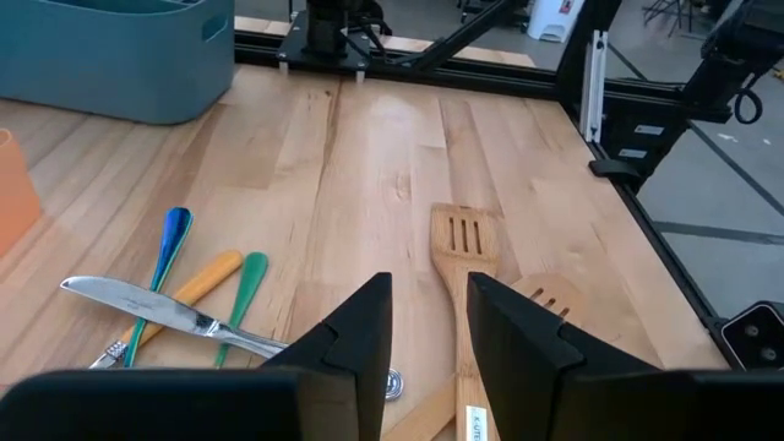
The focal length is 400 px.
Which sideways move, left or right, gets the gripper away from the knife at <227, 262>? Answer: right
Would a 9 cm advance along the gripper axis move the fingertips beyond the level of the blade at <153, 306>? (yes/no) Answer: no
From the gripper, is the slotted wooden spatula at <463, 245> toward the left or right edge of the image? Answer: right
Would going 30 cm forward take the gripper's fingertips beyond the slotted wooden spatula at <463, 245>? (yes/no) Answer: yes
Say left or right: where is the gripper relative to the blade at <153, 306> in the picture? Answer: right
